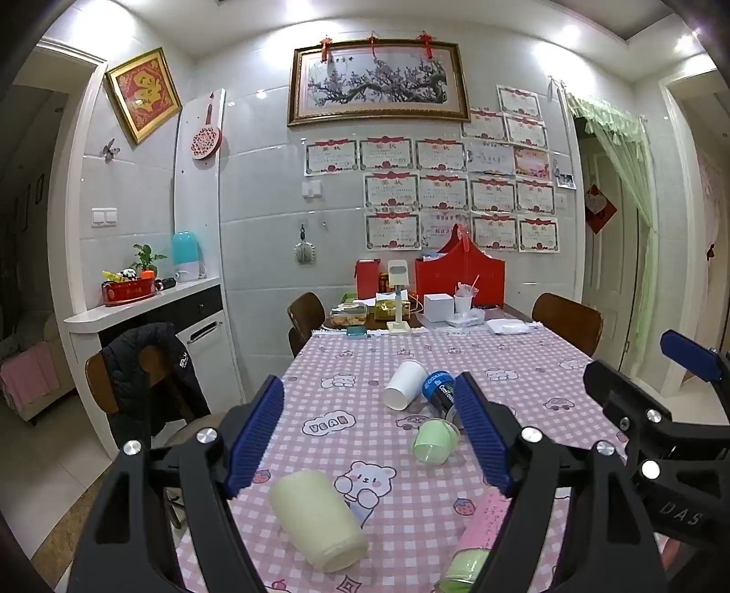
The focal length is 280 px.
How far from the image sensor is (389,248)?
55.14 inches

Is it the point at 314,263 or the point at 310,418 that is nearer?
the point at 310,418

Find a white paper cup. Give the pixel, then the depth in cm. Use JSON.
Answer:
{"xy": [404, 383], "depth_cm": 50.6}

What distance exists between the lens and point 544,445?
65 mm

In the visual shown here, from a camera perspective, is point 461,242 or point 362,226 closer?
point 461,242

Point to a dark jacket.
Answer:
[127,368]

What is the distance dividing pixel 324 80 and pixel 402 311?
4.363 ft

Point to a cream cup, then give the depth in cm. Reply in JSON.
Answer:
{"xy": [317, 520], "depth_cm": 21.1}

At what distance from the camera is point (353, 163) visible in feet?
4.290

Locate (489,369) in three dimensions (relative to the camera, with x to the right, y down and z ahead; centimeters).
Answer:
(30.2, 15.7, 63.6)

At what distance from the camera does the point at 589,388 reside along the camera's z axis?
0.317ft

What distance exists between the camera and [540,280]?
4.545 ft

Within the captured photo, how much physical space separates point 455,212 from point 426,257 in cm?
32.0

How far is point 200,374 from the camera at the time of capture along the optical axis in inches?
48.34

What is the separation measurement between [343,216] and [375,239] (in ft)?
0.659

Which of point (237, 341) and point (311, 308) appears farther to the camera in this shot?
point (237, 341)

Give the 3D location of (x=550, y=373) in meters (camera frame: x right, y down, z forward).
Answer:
(0.448, 0.167, 0.569)

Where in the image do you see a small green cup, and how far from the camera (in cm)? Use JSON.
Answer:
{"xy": [434, 440], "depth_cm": 34.8}

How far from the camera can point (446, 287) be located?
121.5cm

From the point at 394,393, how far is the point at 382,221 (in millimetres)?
1050

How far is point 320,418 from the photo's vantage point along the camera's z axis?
48.6 cm
